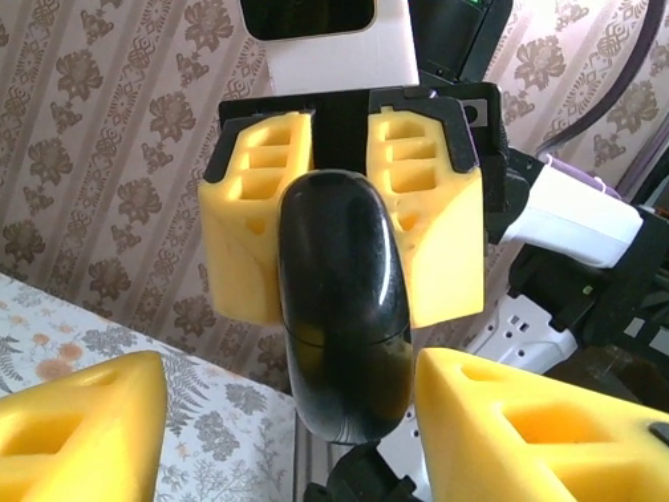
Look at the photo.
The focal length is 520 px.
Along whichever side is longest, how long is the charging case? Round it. 2in.
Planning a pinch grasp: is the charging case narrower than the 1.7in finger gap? Yes.
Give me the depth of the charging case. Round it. 3in.
